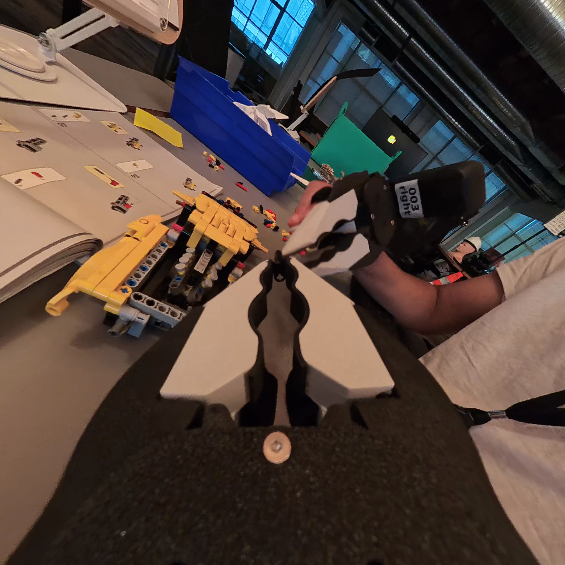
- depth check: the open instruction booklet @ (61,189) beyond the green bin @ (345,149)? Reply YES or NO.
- NO
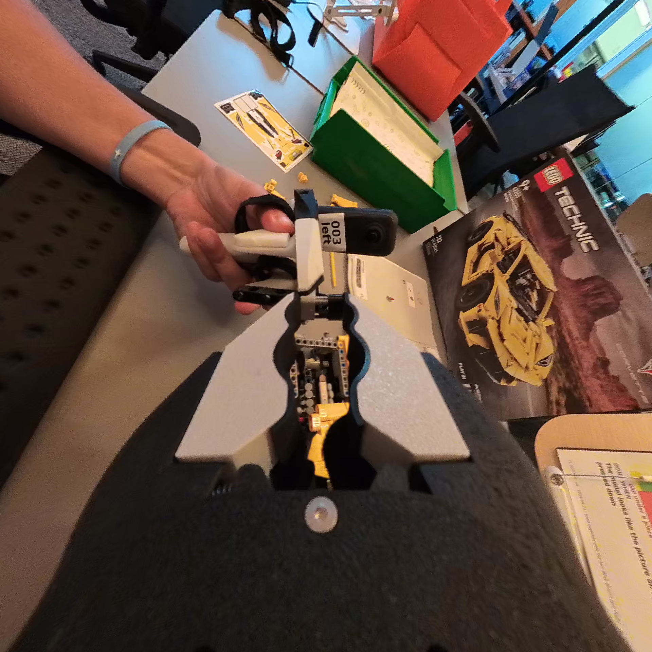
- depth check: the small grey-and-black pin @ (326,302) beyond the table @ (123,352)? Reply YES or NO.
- NO
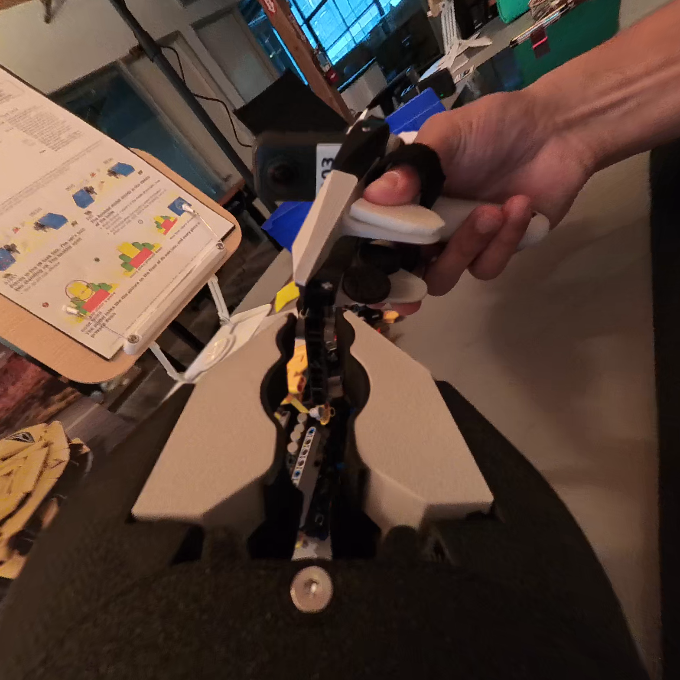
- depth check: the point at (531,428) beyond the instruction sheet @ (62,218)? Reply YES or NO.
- NO
